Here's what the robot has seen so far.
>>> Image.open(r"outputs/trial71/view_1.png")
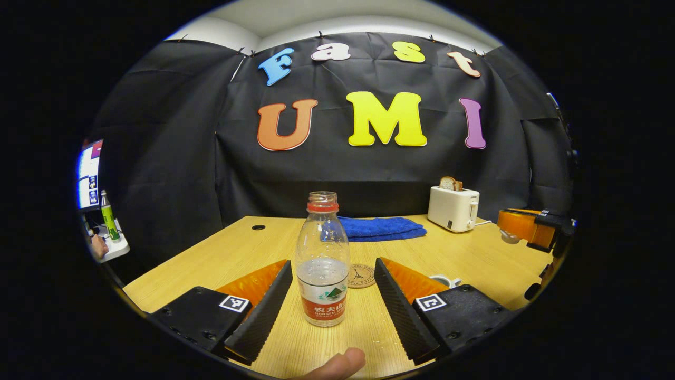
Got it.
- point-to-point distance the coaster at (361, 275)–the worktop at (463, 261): 10.1 in
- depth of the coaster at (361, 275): 11.5 in
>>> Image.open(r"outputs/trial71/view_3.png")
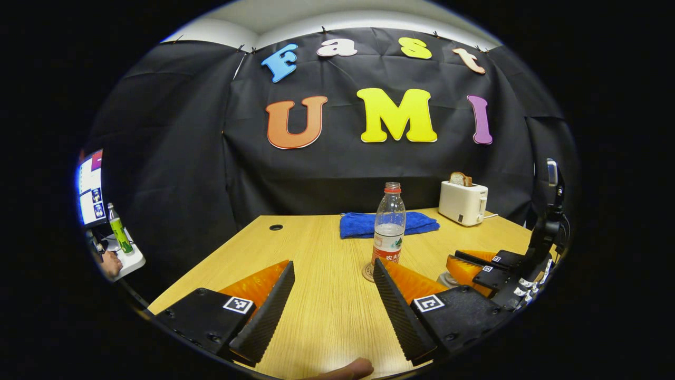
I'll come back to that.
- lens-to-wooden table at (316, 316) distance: 8.0 in
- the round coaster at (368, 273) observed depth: 12.4 in
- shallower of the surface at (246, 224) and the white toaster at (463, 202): the white toaster at (463, 202)
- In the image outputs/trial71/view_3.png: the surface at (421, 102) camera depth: 23.1 in
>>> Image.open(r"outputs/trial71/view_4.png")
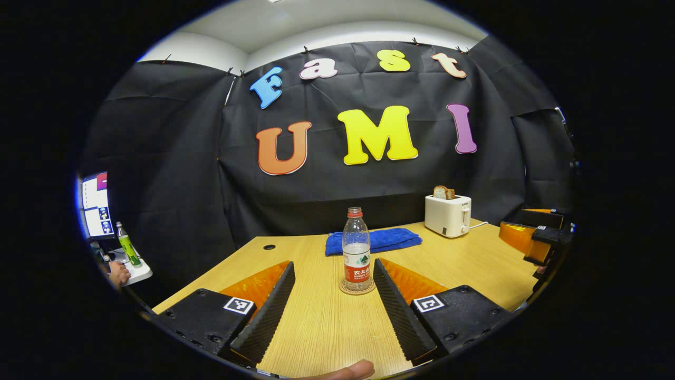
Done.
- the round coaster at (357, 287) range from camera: 12.5 in
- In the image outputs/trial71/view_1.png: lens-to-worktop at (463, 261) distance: 11.2 in
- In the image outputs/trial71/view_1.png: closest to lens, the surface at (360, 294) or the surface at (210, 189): the surface at (360, 294)
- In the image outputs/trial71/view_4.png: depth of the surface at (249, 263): 18.9 in
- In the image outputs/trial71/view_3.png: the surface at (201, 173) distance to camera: 23.5 in
